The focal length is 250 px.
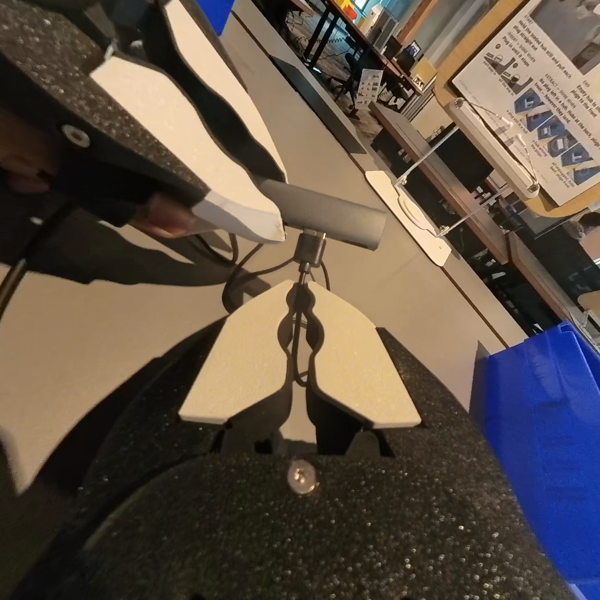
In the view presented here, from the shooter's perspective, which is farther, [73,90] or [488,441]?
[488,441]

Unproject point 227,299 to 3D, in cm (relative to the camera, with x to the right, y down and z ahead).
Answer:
(-5.0, -0.1, 17.5)

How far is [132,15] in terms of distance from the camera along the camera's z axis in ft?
0.293

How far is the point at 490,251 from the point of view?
142.1 cm

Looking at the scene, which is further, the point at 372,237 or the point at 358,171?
the point at 358,171

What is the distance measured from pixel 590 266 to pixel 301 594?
2.697 m

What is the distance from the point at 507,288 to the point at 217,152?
6.212ft

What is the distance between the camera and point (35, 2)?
0.198 ft

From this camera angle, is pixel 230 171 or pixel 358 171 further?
pixel 358 171

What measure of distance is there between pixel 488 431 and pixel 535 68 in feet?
1.762

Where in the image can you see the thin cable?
(300, 324)

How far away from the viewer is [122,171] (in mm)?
86

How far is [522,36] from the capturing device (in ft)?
1.264

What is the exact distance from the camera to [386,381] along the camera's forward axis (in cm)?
7.2

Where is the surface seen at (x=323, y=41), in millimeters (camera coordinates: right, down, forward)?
(342, -3800, 3699)

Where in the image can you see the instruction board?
(535, 81)

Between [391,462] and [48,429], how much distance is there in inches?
5.09

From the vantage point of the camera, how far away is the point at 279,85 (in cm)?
44.7

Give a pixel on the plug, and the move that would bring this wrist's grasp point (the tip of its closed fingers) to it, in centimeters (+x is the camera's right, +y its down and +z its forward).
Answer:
[311, 250], offset (0.6, -1.5, -1.3)

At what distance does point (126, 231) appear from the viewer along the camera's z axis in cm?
15.8
